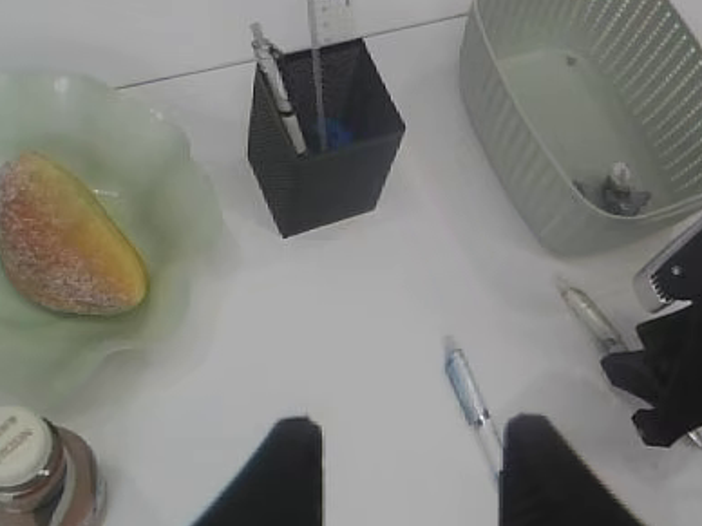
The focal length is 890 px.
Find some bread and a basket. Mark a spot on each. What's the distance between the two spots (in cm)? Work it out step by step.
Bread: at (64, 253), depth ≈ 51.6 cm
Basket: at (587, 76), depth ≈ 74.4 cm
Difference across the image ≈ 38.0 cm
Depth difference = 74.4 - 51.6 = 22.8 cm
Total distance = √(difference across the image² + depth difference²) = √(38.0² + 22.8²) = 44.3 cm
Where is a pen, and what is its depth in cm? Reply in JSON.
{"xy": [474, 411], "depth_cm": 58.6}
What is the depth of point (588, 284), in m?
0.66
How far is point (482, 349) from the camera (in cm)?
61.7
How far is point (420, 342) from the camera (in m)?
0.61
